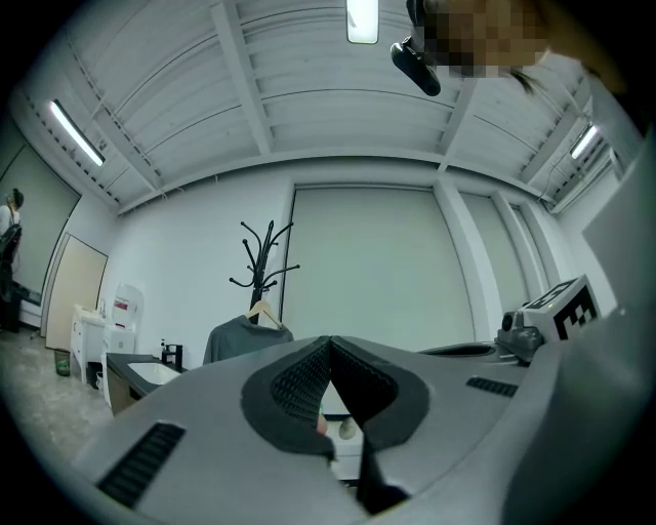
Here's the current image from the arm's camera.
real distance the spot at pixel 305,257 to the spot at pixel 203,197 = 61.4 inches
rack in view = 1
